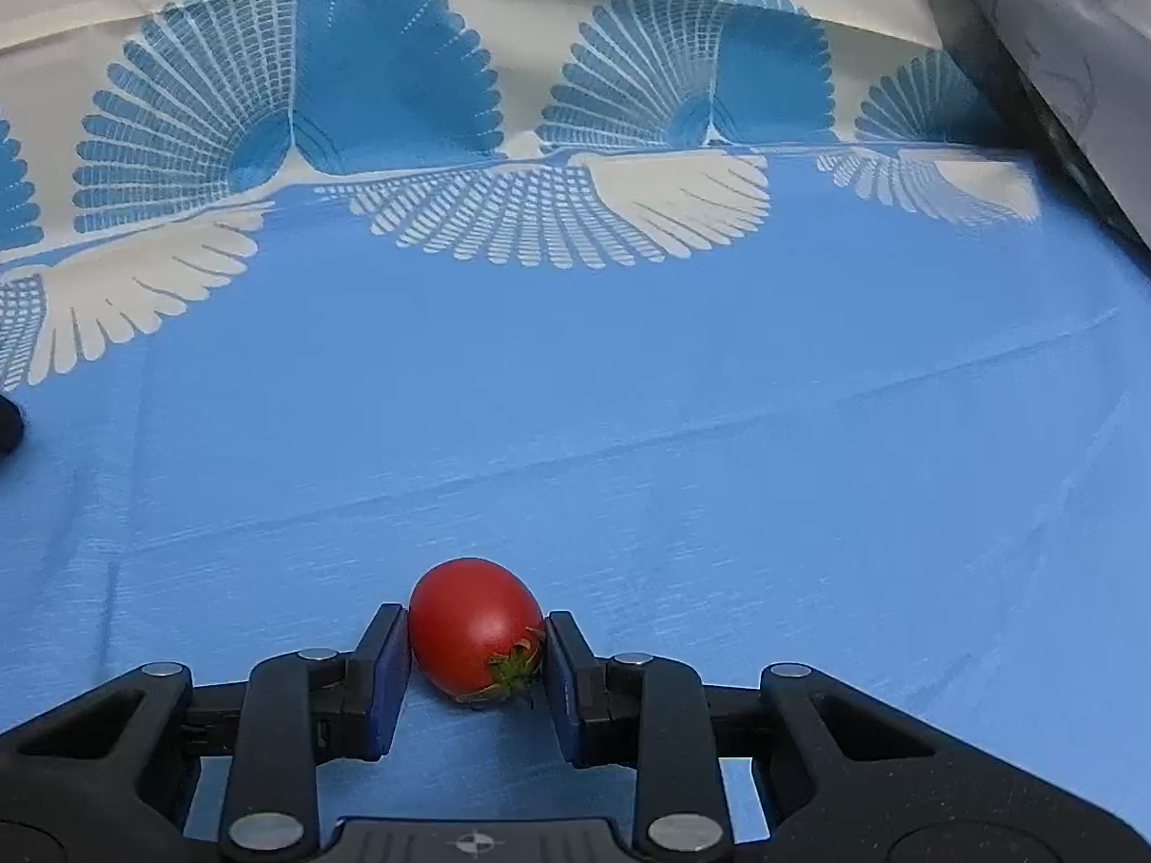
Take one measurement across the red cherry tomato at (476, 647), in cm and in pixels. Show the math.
Actual size ≈ 2.8 cm
Endpoints: (476, 558), (476, 702)
Size in the image = 702 − 558 = 144 px
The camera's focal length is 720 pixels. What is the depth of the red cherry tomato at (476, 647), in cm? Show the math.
Distance = focal length × actual size / size in the image = 720 × 2.8 / 144 = 14.0 cm
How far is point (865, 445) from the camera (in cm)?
21.5
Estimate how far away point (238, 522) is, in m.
0.199
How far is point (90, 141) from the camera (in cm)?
34.2
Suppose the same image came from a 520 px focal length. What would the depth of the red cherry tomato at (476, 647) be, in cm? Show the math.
Distance = focal length × actual size / size in the image = 520 × 2.8 / 144 = 10.1 cm
